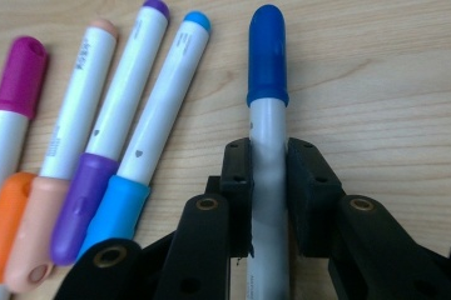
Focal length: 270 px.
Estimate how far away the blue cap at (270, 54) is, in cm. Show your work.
Actual span ≈ 1.3 cm
Opposite edges: (249, 55), (284, 54)
Span in pixels = √((284 - 249)² + (55 - 54)²) = 35 px
Depth = focal length × actual span / span in pixels = 270 × 1.3 / 35 = 10.0 cm
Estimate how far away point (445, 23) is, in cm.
12.5
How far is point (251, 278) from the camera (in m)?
0.085
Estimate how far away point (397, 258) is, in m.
0.052
